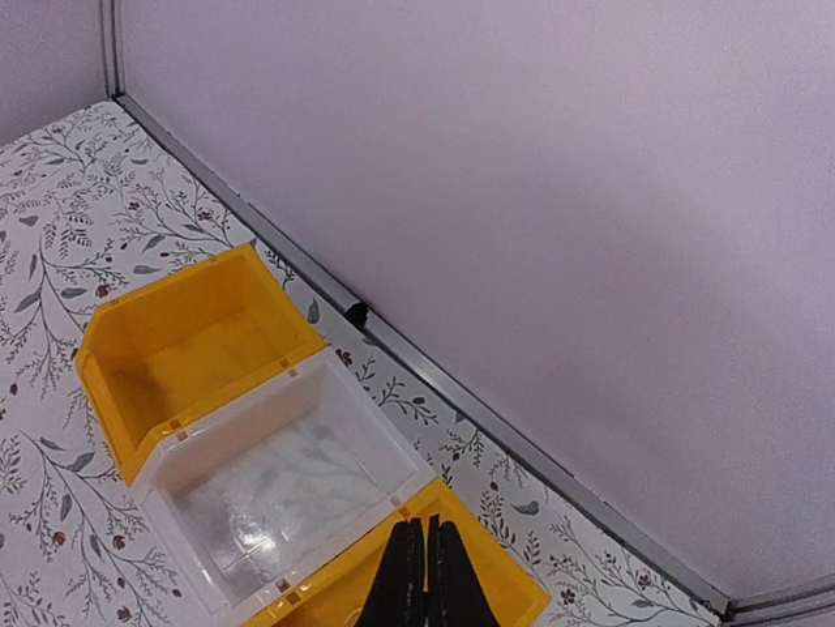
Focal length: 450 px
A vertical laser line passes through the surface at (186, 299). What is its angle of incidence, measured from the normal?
89°

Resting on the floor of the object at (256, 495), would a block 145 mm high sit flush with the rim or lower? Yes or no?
No

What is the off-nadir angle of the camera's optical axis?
40°

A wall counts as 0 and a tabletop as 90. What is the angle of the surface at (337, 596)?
90°

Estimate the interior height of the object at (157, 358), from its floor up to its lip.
76 mm

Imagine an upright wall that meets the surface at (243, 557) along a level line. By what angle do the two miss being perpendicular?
1°

